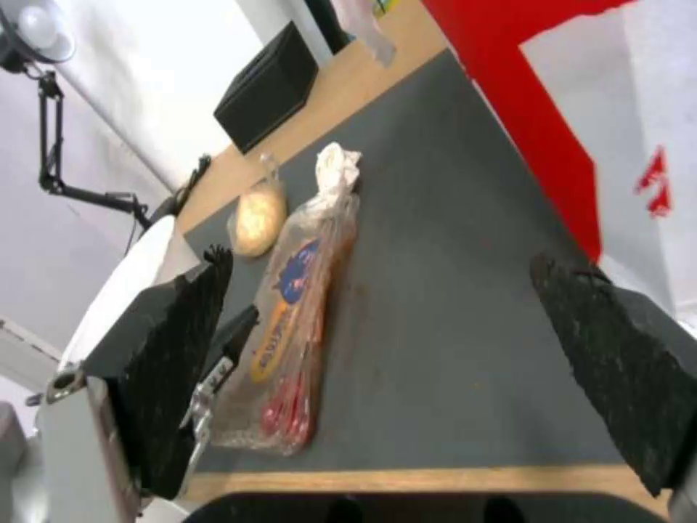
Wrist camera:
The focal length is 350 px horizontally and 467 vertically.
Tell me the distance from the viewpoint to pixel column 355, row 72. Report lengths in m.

Somewhere near 0.61 meters.

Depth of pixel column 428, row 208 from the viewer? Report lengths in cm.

About 32 centimeters.

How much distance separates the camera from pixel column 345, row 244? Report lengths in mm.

It's about 359 millimeters away.

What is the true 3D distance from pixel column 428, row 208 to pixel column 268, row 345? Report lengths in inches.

Roughly 7 inches in a straight line.

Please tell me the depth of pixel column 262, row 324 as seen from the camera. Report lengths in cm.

Pixel column 262, row 324 sits about 33 centimeters away.

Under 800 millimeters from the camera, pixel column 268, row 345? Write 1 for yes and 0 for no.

1

